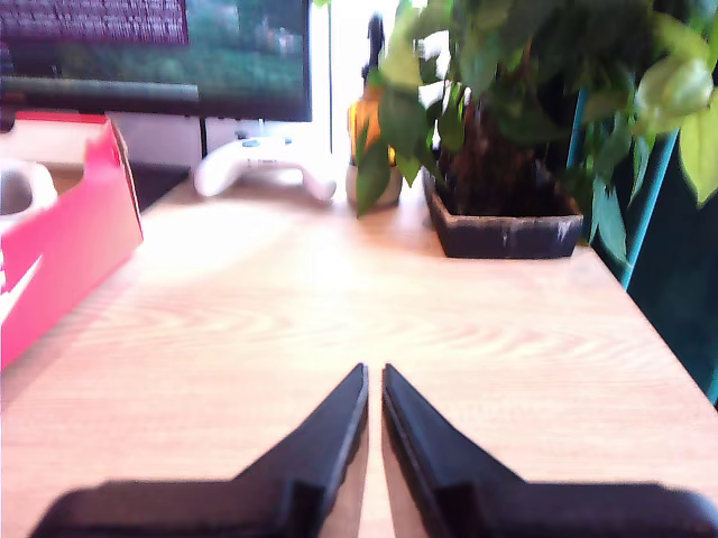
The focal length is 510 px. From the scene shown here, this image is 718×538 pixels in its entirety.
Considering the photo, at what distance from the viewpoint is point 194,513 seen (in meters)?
0.053

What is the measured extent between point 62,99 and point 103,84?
0.045 meters

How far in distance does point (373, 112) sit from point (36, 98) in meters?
0.304

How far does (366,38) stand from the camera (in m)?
0.530

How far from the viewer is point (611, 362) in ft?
1.104

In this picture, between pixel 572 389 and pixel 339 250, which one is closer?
pixel 572 389

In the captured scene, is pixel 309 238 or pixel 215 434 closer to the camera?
pixel 215 434

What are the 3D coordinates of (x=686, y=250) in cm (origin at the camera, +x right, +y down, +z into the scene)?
(36.6, -2.1, 58.7)

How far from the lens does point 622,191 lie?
0.522 metres

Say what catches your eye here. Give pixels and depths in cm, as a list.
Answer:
- shoebox (67, 248): 36.0 cm

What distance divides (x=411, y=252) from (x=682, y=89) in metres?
0.236

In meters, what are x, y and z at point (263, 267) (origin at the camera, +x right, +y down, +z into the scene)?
(-0.088, -0.001, 0.438)

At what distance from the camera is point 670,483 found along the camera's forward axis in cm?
25.8

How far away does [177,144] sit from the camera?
2.018ft

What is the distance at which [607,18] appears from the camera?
0.363 metres

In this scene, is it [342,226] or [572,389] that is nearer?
[572,389]

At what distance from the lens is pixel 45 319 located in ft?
1.130

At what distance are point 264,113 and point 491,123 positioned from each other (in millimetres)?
197
